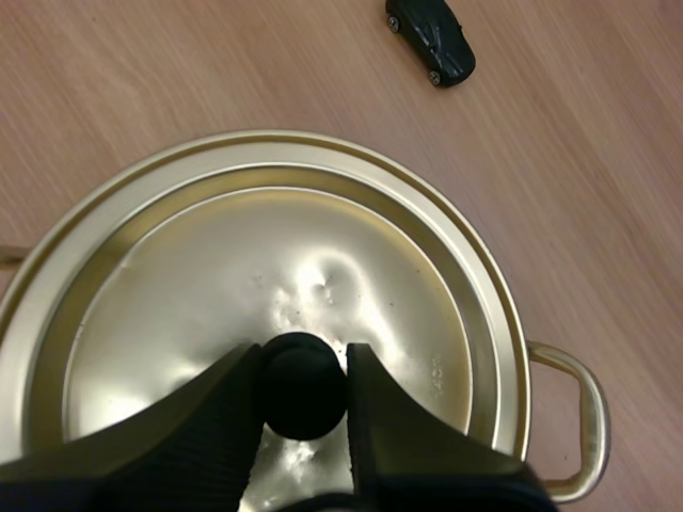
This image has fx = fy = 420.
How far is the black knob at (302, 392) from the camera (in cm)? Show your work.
Actual size ≈ 3.0 cm
Edges: (302, 332), (302, 440)
Size in the image = 440 − 332 = 108 px
Distance = focal length × actual size ÷ size in the image = 420 × 3.0 ÷ 108 = 11.7 cm
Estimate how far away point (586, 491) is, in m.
0.134
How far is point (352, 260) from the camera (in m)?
0.148
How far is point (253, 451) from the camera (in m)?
0.117
